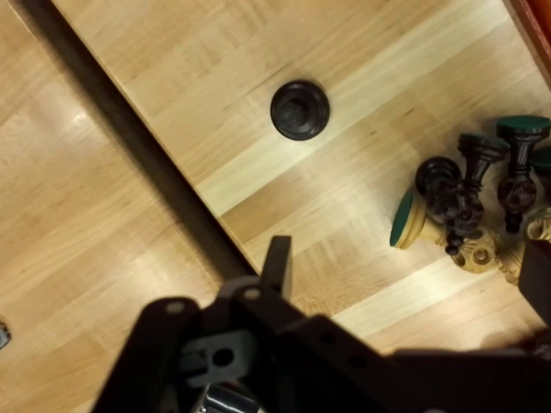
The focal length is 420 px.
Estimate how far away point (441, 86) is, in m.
0.248
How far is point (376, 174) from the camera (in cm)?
27.0
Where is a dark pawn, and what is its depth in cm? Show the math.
Pixel: (523, 131)
Endpoints: (524, 115), (524, 212)
Size in the image = 212 - 115 = 97 px
Real size ≈ 5.4 cm
Depth = focal length × real size / size in the image = 420 × 5.4 / 97 = 23.4 cm
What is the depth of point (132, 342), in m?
0.094
